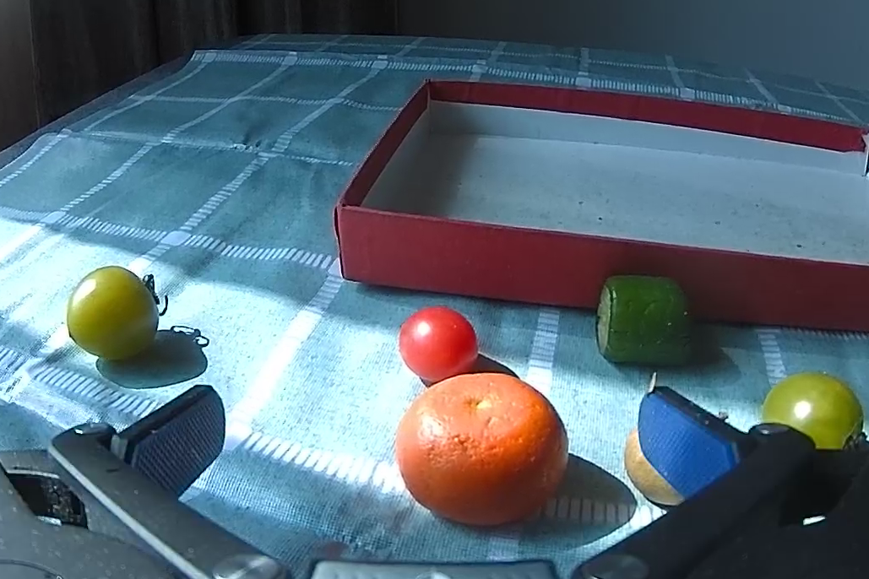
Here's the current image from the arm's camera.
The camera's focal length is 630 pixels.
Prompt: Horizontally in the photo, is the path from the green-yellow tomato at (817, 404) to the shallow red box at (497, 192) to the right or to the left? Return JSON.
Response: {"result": "left"}

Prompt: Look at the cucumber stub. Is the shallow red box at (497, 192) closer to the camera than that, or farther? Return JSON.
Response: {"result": "farther"}

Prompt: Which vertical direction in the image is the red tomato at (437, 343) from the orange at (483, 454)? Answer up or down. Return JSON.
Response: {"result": "up"}

